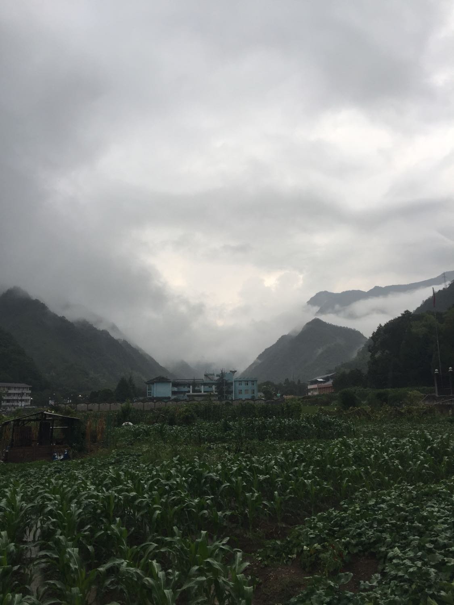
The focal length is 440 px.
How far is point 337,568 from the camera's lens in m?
5.75

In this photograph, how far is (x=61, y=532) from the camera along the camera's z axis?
6242 mm

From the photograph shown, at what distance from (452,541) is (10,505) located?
261 inches

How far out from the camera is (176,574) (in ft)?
15.7

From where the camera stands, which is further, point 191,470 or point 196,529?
point 191,470

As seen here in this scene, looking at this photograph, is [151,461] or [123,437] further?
[123,437]

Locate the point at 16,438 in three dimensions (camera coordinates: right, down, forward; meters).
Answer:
(-10.33, 6.66, 21.62)

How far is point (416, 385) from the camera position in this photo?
2504 inches

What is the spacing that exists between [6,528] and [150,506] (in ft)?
7.01

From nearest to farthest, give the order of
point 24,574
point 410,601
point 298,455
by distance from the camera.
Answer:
1. point 410,601
2. point 24,574
3. point 298,455

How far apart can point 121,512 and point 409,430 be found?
15935mm

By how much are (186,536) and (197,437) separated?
1598cm

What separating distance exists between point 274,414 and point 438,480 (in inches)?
975

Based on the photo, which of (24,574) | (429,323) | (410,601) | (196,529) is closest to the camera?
(410,601)

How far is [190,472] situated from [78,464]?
856 centimetres

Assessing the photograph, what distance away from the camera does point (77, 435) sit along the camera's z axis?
864 inches

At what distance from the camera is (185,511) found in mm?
7352

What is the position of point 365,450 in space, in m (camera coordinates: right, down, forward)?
(3.65, 3.91, 11.65)

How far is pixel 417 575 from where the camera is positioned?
15.6 ft

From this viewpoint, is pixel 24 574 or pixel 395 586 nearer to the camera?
pixel 395 586

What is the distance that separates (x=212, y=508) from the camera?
7176mm

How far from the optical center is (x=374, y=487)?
30.6 feet

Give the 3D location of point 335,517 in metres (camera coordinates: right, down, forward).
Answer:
(1.73, 3.42, 7.02)
